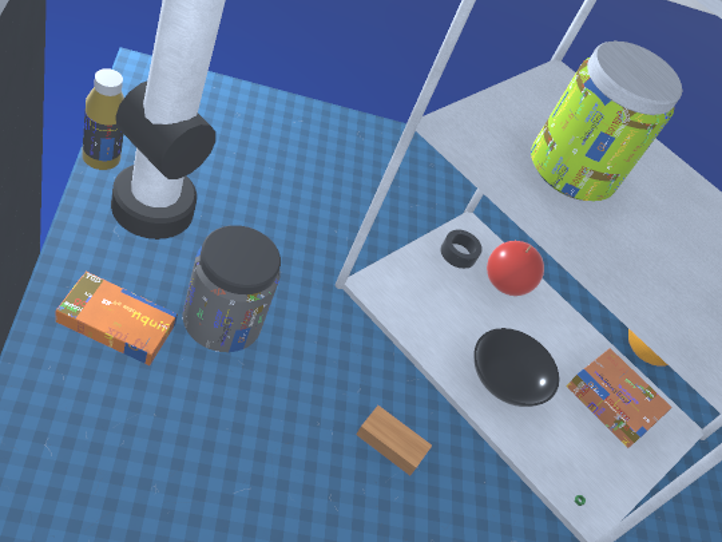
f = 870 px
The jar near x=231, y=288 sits eighty-two centimetres from the camera.
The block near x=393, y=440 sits eighty-eight centimetres from the camera.
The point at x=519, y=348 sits one hundred centimetres from the camera.
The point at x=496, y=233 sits one hundred fifteen centimetres from the camera.
